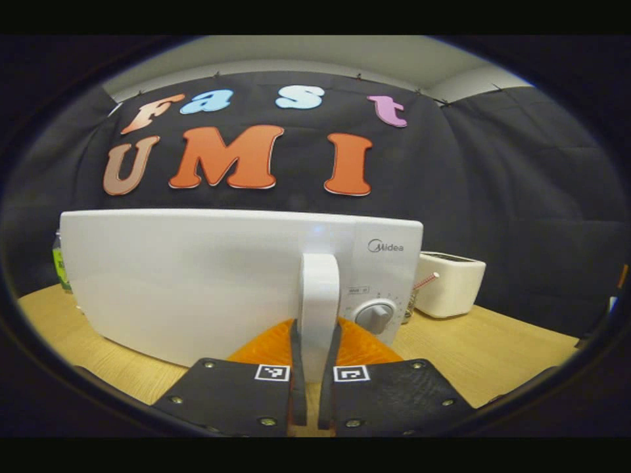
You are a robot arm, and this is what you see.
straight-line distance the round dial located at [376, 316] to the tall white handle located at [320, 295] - 9.0 centimetres.
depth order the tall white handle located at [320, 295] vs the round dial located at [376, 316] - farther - The round dial.
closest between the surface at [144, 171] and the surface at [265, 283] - The surface at [265, 283].
